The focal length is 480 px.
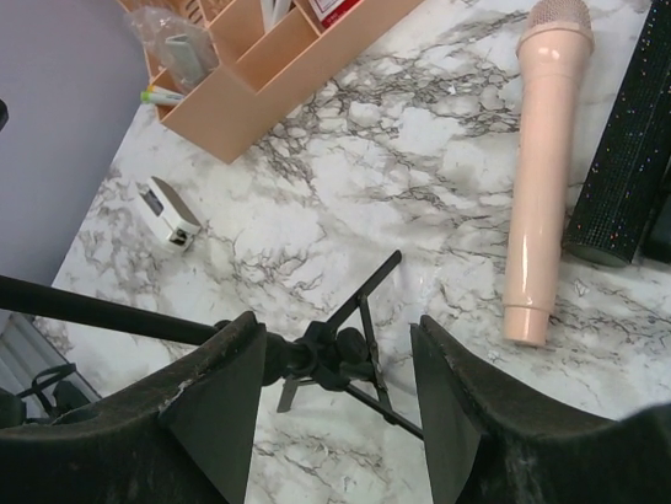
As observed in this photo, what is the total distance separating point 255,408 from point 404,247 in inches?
9.98

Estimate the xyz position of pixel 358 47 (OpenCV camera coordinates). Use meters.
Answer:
(0.022, -0.194, 0.459)

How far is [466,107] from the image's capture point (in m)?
0.380

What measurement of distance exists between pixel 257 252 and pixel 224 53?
0.185 meters

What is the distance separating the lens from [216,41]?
0.446m

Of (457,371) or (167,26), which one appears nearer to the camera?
(457,371)

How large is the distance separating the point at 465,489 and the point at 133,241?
0.570m

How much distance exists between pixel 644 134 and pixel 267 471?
0.349 m

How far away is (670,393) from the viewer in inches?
9.82

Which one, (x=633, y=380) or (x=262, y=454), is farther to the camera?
(x=262, y=454)

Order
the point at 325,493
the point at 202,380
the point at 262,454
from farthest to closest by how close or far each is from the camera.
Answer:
the point at 262,454 → the point at 325,493 → the point at 202,380

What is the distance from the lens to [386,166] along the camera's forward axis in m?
0.406

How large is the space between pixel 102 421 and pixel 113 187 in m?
0.637

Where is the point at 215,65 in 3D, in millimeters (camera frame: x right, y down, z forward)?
(-107, -167, 439)

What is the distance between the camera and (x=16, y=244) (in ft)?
2.174

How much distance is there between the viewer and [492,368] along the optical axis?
0.319 feet

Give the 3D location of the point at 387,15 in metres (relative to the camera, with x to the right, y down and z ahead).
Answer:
(0.048, -0.216, 0.441)

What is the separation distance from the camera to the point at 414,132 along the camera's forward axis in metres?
0.400

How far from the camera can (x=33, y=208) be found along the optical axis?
2.180 feet

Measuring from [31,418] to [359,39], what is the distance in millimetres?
506

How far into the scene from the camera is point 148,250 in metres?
0.558

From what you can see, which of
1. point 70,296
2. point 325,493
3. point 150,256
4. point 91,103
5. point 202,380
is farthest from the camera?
point 91,103

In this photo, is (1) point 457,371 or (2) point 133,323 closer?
(1) point 457,371
